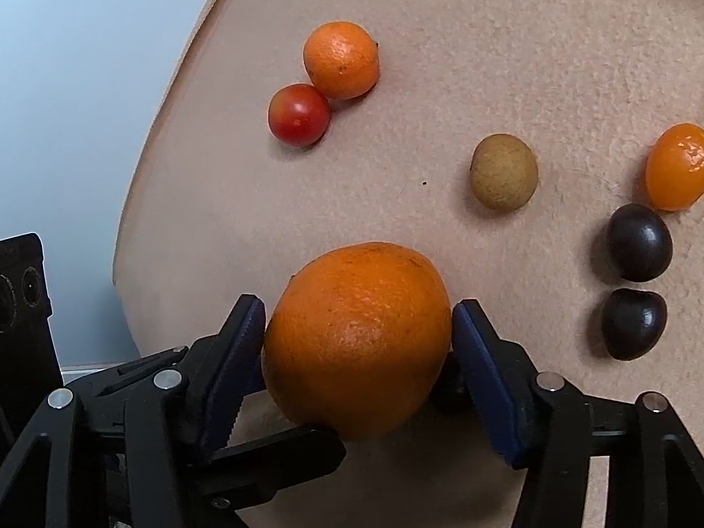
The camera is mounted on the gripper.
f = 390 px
### If you moved straight from the lens to each object at the same pace, which trip, to the large orange at (360, 326) or the cherry tomato at (297, 110), would be quicker?
(A) the cherry tomato
(B) the large orange
(B) the large orange

### Were the two exactly the same model, which would appear bigger in this gripper's view, the cherry tomato at (297, 110) or the large orange at (360, 326)?
(A) the cherry tomato
(B) the large orange
(B) the large orange

### With a gradient filter shading the upper part of the frame, which of the cherry tomato at (297, 110) or the large orange at (360, 326) receives heavier shading?
(A) the cherry tomato
(B) the large orange
(A) the cherry tomato

